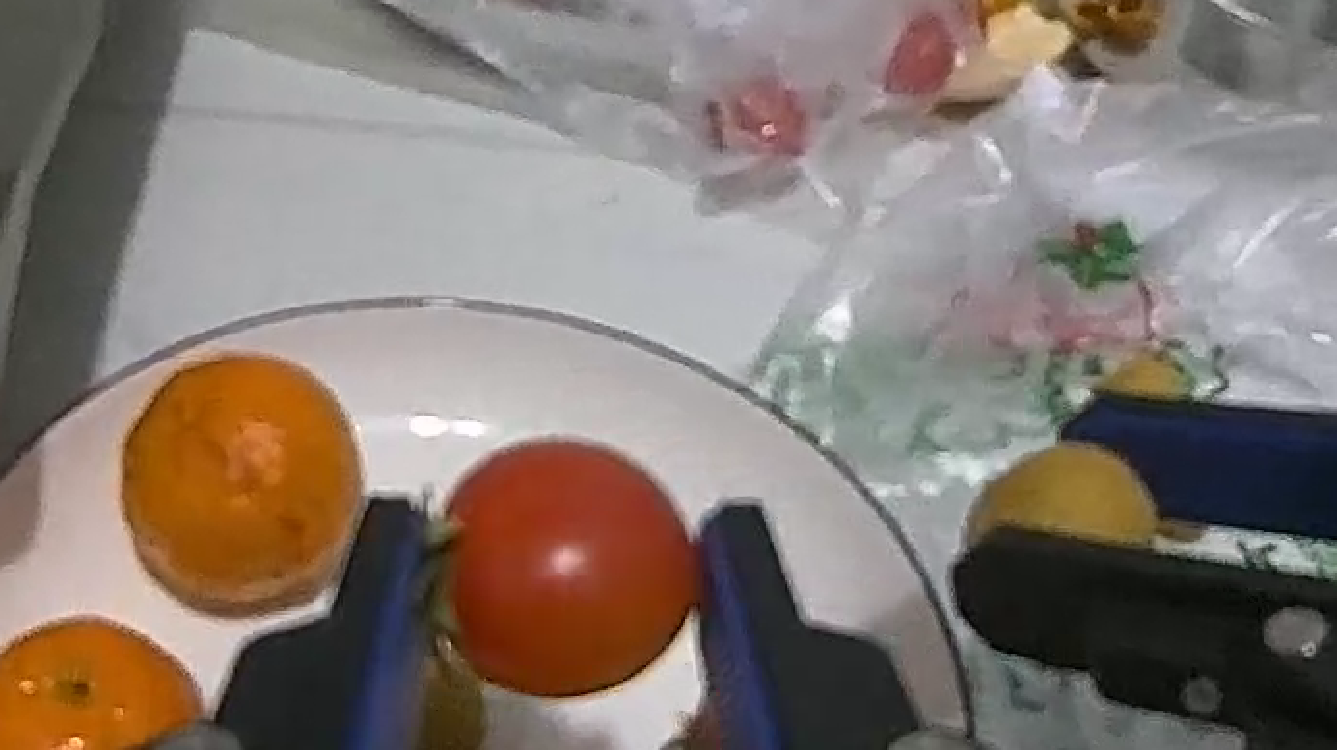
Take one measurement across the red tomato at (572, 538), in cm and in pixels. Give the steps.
True size ≈ 2.6 cm
Edge pixels: (572, 442), (572, 695)
Size in the image = 695 - 442 = 253 px
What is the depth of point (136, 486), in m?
0.19
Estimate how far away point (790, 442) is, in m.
0.23
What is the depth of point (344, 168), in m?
0.35
